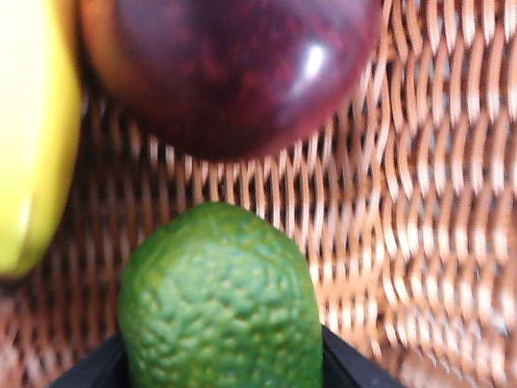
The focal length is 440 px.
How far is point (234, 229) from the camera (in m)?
0.09
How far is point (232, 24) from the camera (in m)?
0.08
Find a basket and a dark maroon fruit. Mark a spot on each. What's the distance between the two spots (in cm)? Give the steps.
Basket: at (401, 199), depth ≈ 15.1 cm
Dark maroon fruit: at (232, 79), depth ≈ 8.6 cm
Difference in the image plane ≈ 6.2 cm
Depth difference = 15.1 - 8.6 = 6.5 cm
Distance = √(difference in the image plane² + depth difference²) = √(6.2² + 6.5²) = 9.0 cm
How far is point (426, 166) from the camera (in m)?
0.14
